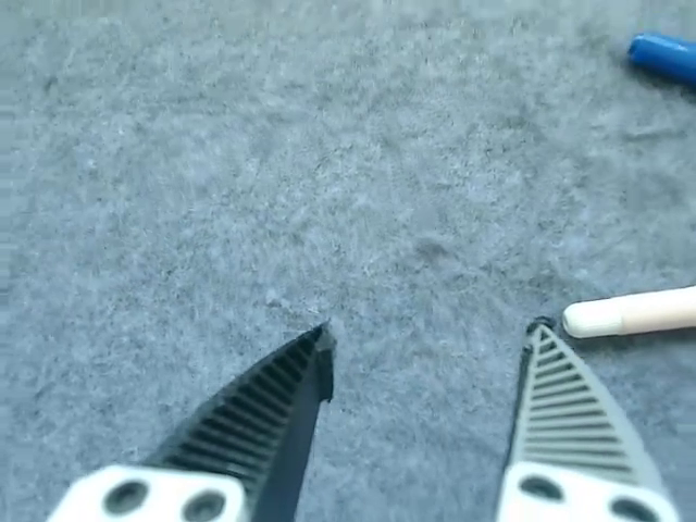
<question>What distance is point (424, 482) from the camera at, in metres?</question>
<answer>0.157 metres.</answer>
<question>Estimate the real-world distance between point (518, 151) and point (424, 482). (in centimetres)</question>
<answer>11.5 centimetres.</answer>
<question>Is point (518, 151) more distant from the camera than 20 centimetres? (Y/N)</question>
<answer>N.</answer>
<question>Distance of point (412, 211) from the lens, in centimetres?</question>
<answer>17.6 centimetres.</answer>
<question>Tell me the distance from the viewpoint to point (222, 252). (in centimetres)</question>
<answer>18.7 centimetres.</answer>
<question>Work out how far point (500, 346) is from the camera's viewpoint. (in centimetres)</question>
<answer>16.1 centimetres.</answer>
